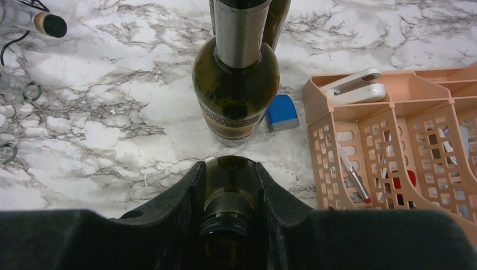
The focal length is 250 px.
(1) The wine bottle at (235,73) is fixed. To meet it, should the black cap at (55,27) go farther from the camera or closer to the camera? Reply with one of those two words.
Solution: closer
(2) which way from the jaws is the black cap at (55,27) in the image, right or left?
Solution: left
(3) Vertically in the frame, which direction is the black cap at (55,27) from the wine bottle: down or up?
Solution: up
